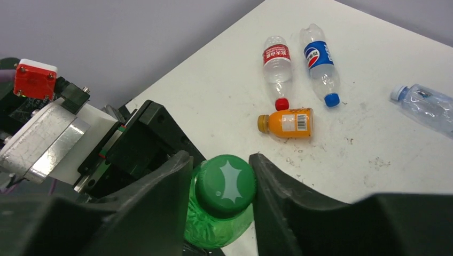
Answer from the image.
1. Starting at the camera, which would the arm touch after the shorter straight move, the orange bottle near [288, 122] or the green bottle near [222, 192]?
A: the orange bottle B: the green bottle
B
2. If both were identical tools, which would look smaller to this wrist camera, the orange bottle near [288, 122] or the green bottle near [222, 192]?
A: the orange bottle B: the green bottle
A
